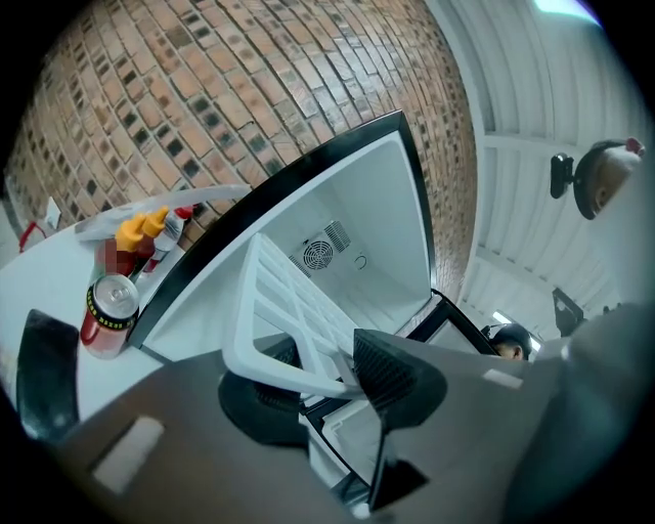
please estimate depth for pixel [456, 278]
Somewhere near 1587 millimetres.

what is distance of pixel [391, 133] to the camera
Maybe 139 millimetres.

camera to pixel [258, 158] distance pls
It's about 358 millimetres away.

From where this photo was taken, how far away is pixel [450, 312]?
That's 301 millimetres.

